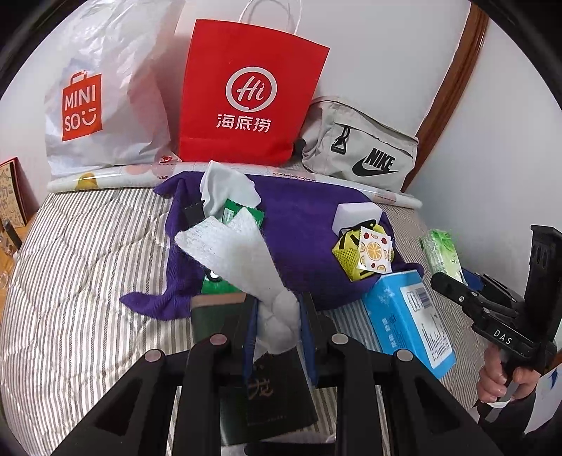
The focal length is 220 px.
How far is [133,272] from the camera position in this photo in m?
0.21

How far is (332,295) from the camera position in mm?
236

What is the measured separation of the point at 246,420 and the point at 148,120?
387mm

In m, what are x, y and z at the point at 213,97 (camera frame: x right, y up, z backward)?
(-0.104, 0.238, -0.281)

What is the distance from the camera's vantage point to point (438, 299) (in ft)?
1.10

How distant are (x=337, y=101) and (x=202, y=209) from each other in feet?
1.14

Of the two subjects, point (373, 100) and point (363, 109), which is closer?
point (363, 109)

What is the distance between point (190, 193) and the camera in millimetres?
286

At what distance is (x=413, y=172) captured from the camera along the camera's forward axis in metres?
0.64

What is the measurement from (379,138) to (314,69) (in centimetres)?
21.9

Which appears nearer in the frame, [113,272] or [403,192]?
[113,272]

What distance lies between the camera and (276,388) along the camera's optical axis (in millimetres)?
128

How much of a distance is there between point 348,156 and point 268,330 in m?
0.41

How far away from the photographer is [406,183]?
67.7 cm

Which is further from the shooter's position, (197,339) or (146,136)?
(146,136)

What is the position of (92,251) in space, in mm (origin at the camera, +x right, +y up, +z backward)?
(-239, -10, -203)

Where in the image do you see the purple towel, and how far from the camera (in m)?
(309, 224), 0.343 m

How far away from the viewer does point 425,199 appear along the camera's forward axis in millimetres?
620
